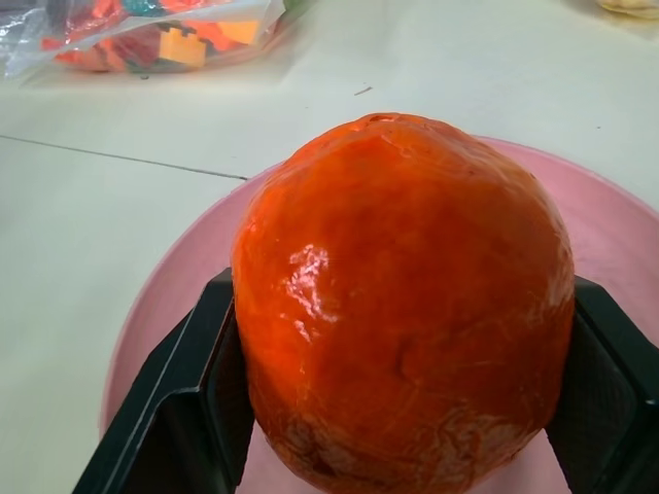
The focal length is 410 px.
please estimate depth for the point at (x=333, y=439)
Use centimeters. 6.0
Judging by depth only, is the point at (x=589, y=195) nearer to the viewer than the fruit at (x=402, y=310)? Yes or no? no
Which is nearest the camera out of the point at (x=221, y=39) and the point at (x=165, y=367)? point at (x=165, y=367)
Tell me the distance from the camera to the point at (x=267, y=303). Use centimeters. 6.1
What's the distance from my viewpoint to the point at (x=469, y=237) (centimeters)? 5.8
